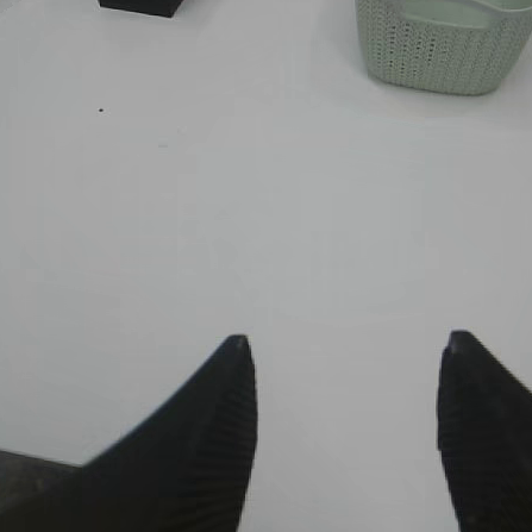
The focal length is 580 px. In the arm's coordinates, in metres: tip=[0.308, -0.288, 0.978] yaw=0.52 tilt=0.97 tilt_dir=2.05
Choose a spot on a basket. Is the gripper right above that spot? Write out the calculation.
Basket: at (445, 29)
Where the gripper would land: (316, 493)
Gap right in the image: about 0.093 m
Gap up in the image: about 0.315 m
Image right, in the arm's axes = (cos(yaw), sin(yaw)) = (cos(0.52), sin(0.52)) = (0.868, 0.497)
Image up, in the arm's axes = (-sin(yaw), cos(yaw)) = (-0.497, 0.868)
Move = gap right * image right + gap up * image up = 0.093 * (0.868, 0.497) + 0.315 * (-0.497, 0.868) = (-0.076, 0.320) m
New position = tip + move = (0.308, -0.288) + (-0.076, 0.320) = (0.232, 0.032) m
Distance to move = sqrt((-0.076)^2 + 0.320^2) = 0.329 m
Lined up (within 0.02 m)? 0.329 >= 0.02, so no
